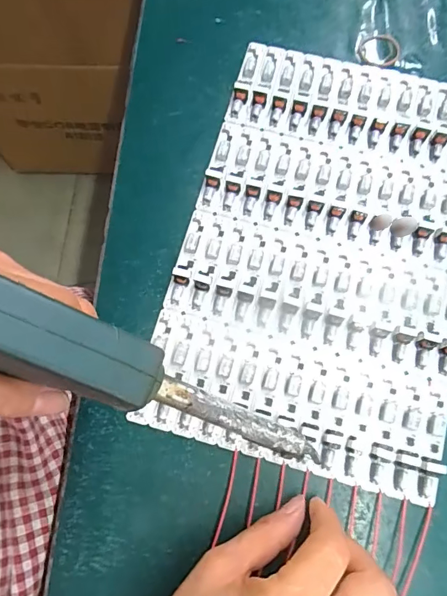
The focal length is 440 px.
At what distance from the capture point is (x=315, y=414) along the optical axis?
27.2cm

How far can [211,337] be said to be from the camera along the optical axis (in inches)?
11.42

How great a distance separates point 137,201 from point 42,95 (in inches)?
27.35

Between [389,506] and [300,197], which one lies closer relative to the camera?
[389,506]

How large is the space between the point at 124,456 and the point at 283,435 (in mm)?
115

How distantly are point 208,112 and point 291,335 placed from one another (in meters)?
0.181

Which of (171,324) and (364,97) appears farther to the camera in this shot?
(364,97)

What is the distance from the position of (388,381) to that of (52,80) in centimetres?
83.0

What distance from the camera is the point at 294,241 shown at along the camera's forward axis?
1.001ft

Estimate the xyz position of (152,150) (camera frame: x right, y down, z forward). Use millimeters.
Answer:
(-53, -110, 333)

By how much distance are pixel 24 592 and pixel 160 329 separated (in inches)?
7.50

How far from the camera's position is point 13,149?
1060 millimetres

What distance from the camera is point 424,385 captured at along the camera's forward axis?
274 millimetres

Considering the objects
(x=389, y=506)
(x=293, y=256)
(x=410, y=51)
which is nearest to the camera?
(x=389, y=506)

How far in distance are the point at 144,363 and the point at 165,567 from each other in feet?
0.492

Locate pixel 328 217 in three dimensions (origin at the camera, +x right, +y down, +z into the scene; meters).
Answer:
(0.073, -0.056, 0.304)

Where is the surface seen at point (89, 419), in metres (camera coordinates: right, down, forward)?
(-0.085, 0.077, 0.280)

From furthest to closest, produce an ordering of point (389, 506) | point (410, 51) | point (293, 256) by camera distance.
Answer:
point (410, 51)
point (293, 256)
point (389, 506)

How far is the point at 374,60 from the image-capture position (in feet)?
1.125

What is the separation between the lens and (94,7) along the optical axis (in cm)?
66.0

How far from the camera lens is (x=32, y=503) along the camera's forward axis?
29.8 cm

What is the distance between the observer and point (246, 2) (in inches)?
14.55

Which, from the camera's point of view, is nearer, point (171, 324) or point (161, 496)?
point (161, 496)
